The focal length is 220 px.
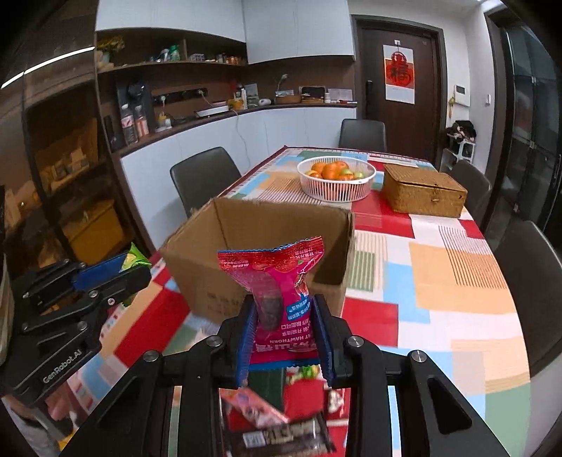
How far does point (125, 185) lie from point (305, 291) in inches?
43.50

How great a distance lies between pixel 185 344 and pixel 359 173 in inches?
27.00

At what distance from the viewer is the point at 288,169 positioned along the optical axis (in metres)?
0.893

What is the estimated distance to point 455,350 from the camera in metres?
0.231

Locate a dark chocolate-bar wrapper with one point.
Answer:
(281, 439)

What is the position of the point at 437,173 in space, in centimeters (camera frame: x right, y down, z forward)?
(51.5, -23.0, 56.7)

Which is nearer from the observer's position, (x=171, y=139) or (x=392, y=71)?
(x=171, y=139)

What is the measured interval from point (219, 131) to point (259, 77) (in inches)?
46.28

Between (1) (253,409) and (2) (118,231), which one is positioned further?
(2) (118,231)

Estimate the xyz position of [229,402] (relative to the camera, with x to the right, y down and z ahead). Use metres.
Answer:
(-0.068, 0.200, 0.211)

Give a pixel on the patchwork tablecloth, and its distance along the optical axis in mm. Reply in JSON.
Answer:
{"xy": [439, 299], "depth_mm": 314}

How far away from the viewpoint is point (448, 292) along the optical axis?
32.1cm

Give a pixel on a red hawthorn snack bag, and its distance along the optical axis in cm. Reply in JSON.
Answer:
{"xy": [281, 281], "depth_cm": 10.1}

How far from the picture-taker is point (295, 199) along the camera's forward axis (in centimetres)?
65.5

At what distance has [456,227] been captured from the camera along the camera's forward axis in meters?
0.470

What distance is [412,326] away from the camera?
0.287 m

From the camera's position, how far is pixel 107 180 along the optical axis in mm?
871

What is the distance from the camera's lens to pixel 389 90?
1.688 metres

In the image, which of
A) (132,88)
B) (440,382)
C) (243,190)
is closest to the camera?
(440,382)

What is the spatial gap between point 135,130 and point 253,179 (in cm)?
71.1
